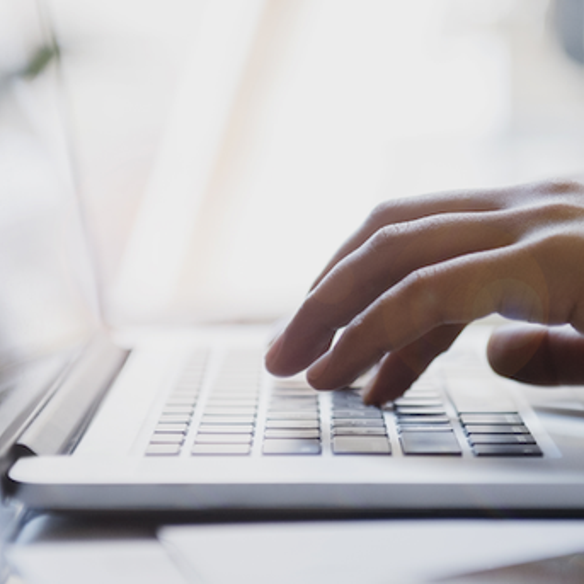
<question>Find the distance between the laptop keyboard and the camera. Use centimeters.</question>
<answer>25.8 cm.</answer>
